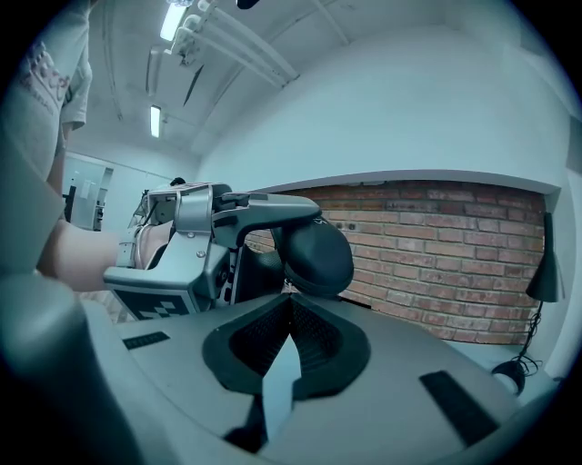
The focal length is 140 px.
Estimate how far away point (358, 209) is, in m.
0.676
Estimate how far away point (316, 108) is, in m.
0.822
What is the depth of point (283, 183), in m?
0.914
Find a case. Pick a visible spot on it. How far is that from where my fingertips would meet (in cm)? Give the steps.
Where the fingertips would meet: pixel (282, 294), depth ≈ 10.7 cm
Case: pixel (313, 254), depth ≈ 11.4 cm
Ahead = object depth − fingertip depth = 11.4 − 10.7 = 0.7 cm
Right of the fingertips ≈ 2.6 cm
Down from the fingertips ≈ -3.2 cm
Total distance = √(ahead² + right² + down²) = √(0.7² + 2.6² + (-3.2)²) = 4.2 cm
